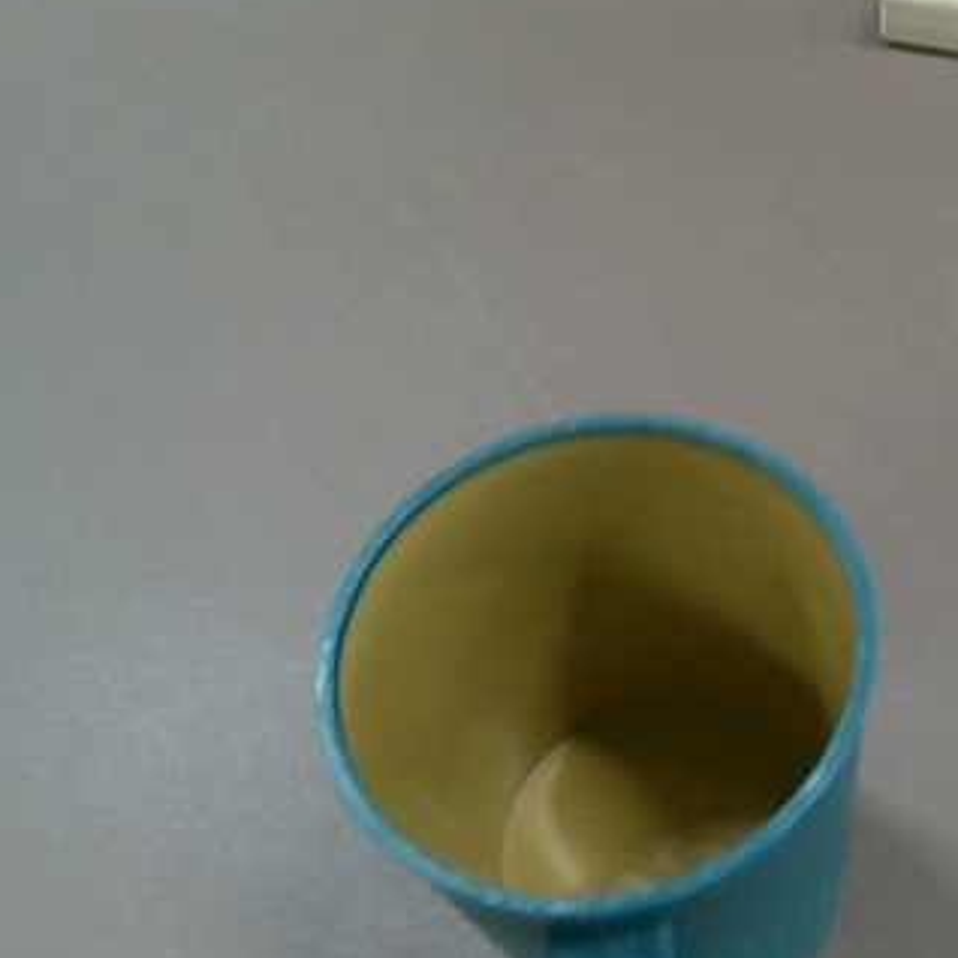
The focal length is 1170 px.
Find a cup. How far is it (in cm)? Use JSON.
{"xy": [601, 703], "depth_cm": 26.5}
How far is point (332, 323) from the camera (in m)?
0.35
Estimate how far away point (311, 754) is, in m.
0.28
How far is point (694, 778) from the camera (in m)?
0.26
